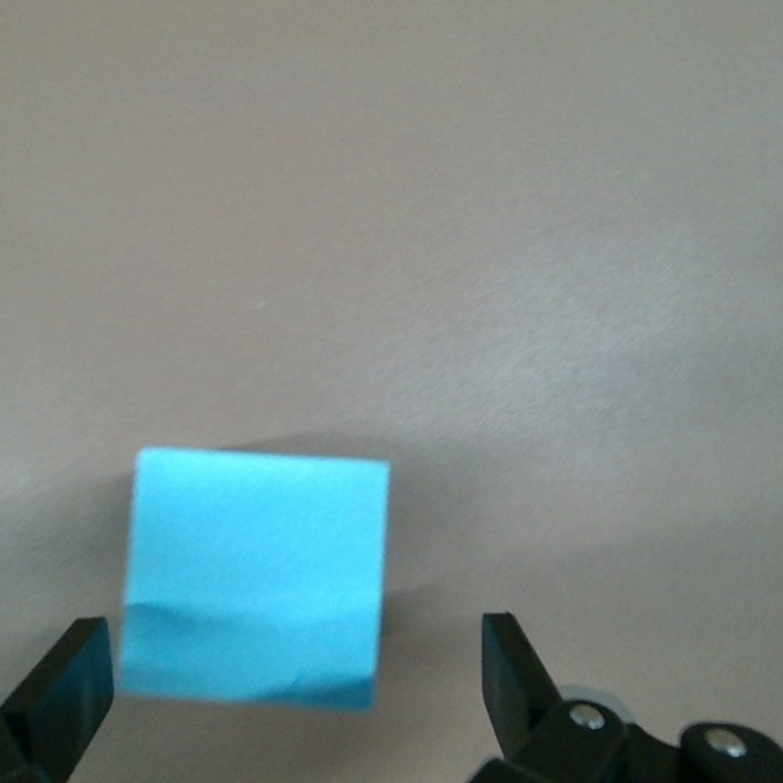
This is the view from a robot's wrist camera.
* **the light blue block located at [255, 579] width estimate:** 6 centimeters
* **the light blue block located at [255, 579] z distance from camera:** 15 centimeters
